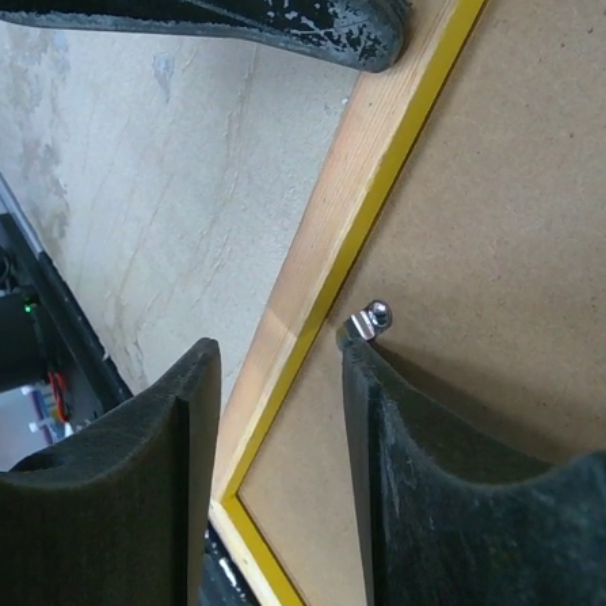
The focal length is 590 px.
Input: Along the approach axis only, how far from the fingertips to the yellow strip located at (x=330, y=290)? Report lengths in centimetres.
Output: Approximately 1.3 centimetres
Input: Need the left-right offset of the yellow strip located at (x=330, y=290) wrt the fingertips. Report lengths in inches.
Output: 0.5 inches right
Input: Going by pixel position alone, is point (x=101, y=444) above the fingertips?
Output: No
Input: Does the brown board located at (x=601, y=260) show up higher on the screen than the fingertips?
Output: Yes
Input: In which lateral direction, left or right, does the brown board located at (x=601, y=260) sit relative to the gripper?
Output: Right
